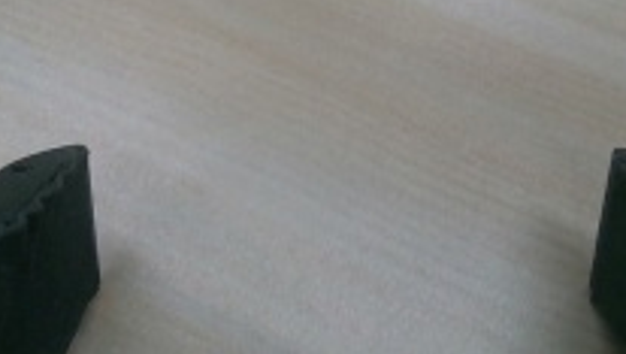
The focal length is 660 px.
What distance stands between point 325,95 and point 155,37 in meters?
0.034

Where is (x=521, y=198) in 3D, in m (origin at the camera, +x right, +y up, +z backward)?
(0.035, -0.003, -0.113)

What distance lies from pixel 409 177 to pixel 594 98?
0.039m

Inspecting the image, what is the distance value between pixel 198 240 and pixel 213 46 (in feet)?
0.126

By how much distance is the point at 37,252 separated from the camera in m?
0.072

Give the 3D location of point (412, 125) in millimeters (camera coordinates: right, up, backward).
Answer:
(18, 9, -117)

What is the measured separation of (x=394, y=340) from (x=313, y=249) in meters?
0.019

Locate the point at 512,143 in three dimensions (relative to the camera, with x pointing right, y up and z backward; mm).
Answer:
(35, 6, -117)

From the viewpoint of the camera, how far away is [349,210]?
110mm

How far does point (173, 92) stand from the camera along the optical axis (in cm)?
11.8

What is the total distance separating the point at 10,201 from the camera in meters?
0.071

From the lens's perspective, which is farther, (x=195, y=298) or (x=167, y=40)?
(x=167, y=40)

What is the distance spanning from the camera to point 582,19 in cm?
13.0

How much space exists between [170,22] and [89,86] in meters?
0.020

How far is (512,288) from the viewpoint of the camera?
0.106m

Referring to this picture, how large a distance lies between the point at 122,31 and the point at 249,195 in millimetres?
43

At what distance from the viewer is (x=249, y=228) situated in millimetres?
108

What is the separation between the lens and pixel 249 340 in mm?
100

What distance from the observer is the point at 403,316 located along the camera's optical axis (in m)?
0.103
